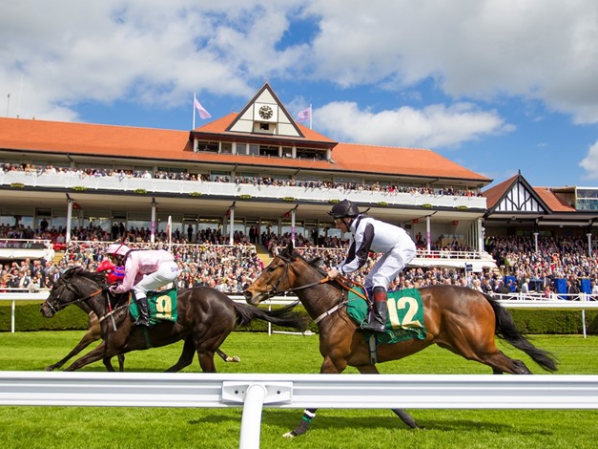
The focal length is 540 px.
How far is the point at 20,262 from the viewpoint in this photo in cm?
2449

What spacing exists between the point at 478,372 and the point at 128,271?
5.37 meters

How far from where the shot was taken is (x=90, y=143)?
31.8 metres

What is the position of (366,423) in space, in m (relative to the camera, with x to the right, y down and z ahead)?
(0.62, 1.83, 4.91)

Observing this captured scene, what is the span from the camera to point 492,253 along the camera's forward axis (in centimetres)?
3231

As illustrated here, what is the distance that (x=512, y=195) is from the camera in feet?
116

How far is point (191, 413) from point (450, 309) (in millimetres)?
2713

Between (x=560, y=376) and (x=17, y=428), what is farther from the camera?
(x=17, y=428)

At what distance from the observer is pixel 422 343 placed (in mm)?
4973

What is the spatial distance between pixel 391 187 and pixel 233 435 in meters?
28.5

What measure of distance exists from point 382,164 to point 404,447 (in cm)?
3231

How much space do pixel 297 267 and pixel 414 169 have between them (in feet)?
102

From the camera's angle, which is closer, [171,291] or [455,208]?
[171,291]

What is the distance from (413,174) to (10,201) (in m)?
23.5

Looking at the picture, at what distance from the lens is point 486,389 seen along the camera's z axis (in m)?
2.41

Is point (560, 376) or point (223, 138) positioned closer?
point (560, 376)

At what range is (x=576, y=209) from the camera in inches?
1424

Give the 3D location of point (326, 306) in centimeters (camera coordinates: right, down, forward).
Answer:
(26, 78, 509)

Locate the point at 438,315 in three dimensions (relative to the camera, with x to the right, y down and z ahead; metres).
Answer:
(1.31, 0.86, 5.01)

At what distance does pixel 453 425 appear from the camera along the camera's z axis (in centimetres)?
483

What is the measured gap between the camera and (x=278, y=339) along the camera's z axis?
489 inches

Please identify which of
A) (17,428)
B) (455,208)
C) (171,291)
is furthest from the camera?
(455,208)

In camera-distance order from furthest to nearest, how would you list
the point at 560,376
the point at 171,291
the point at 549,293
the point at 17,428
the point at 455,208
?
the point at 455,208 > the point at 549,293 > the point at 171,291 > the point at 17,428 > the point at 560,376
